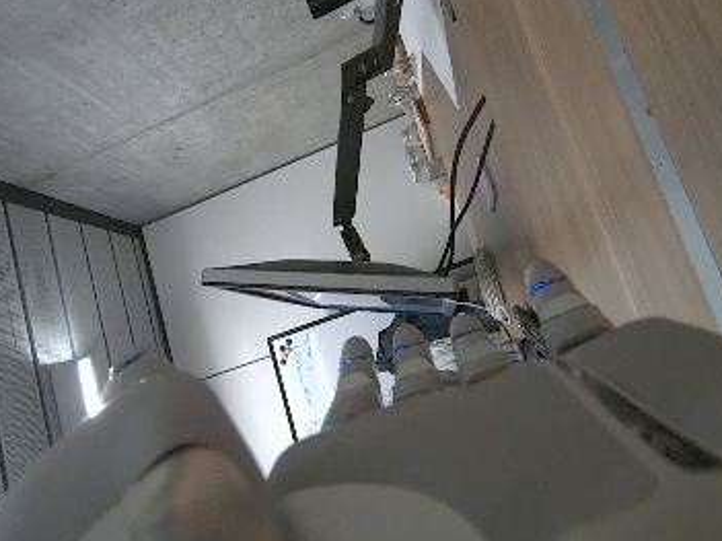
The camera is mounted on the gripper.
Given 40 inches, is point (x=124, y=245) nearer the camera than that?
no

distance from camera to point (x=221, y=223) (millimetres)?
approx. 2408 millimetres

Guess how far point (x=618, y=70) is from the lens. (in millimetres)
approx. 265 millimetres

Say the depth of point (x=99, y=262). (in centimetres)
approx. 205 centimetres

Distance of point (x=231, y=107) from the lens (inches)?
approx. 70 inches

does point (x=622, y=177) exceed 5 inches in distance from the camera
yes

